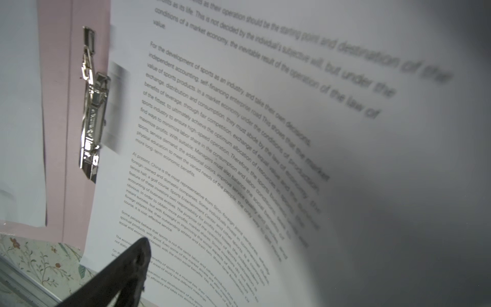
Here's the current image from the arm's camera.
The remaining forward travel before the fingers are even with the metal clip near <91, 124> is 3.1 inches.
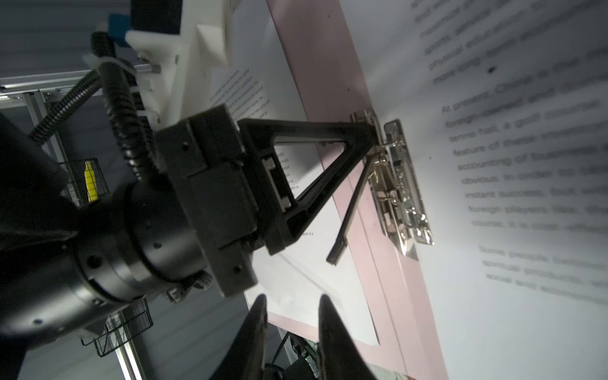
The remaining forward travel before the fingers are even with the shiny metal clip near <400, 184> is 2.1 inches.
